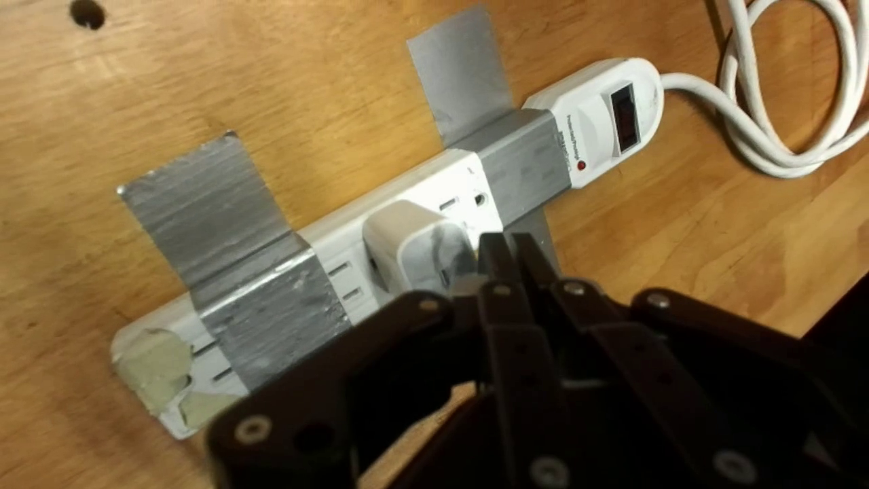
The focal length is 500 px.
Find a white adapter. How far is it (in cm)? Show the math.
Pixel: (605, 102)
Edge pixels: (579, 71), (630, 155)
Apparent size = √((630 − 579)² + (155 − 71)²) = 98 px
Actual size ≈ 5.2 cm
Depth = focal length × actual size / apparent size = 500 × 5.2 / 98 = 26.5 cm
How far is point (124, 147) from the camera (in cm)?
17.8
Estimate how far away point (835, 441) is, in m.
0.09
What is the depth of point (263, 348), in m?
0.19
